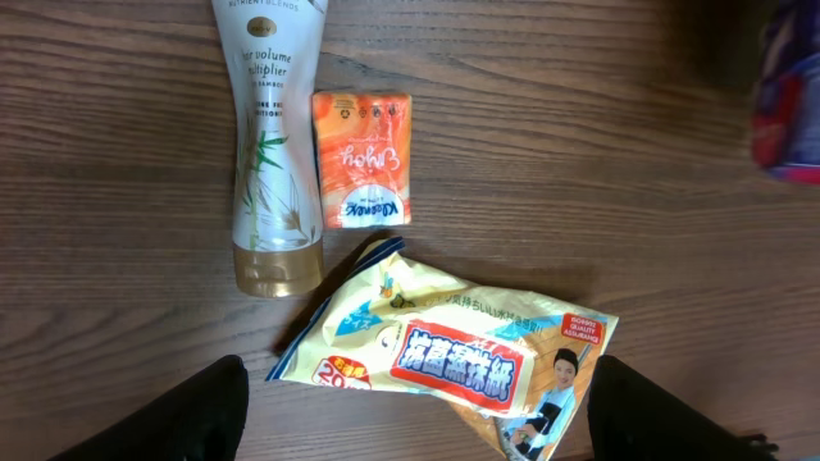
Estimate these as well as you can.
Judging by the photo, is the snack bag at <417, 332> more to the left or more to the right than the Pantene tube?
Right
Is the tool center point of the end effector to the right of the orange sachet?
Yep
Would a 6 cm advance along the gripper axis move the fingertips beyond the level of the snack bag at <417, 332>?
Nope
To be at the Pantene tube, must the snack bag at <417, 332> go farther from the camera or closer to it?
Closer
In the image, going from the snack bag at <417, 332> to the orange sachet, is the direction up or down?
Up
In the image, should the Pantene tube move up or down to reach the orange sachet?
Down
